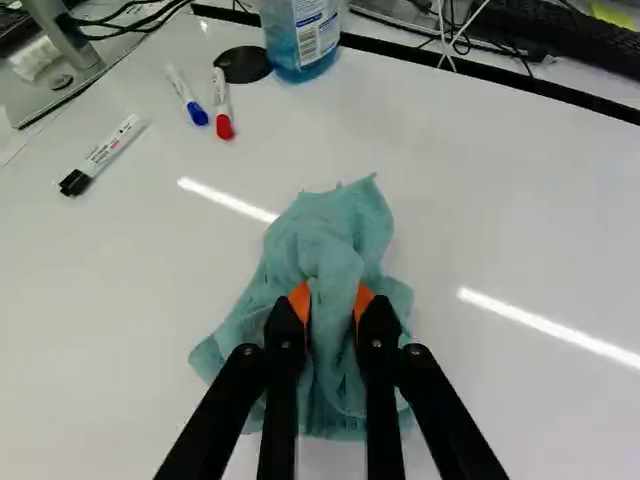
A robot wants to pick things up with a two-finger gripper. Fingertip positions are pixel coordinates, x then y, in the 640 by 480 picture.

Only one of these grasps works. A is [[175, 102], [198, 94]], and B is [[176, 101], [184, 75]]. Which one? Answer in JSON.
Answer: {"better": "A", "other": "slips"}

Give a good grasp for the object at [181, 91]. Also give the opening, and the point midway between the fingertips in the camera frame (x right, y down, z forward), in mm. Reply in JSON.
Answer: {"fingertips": [[172, 101], [199, 90]], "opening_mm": 36, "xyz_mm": [-190, -203, 312]}

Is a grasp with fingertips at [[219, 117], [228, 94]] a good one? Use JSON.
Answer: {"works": false, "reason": "too_narrow"}

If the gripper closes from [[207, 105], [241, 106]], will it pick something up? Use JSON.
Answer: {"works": true}

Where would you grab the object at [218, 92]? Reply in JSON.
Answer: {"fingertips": [[209, 107], [237, 103]]}

